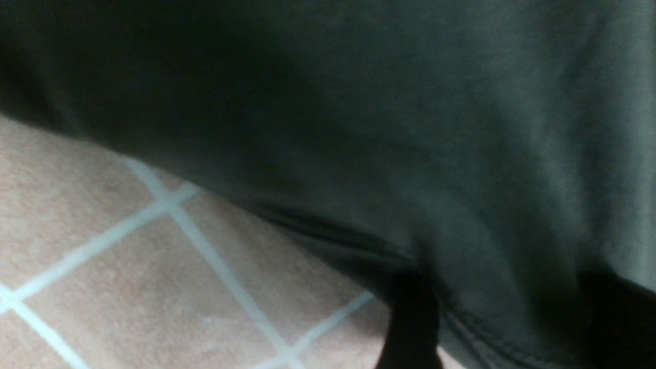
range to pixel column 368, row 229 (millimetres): 101
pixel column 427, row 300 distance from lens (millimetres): 99
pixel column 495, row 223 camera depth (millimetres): 107
